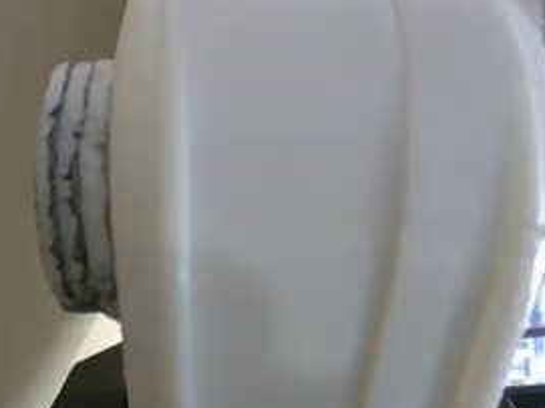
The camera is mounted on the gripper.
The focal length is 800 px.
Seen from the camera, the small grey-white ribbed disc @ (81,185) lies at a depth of 58 millimeters.
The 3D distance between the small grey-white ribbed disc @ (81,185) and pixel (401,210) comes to 23 millimeters.
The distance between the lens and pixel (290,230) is 52 millimeters.
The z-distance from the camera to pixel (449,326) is 54 millimeters.
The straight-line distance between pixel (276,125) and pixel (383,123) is 7 millimeters.
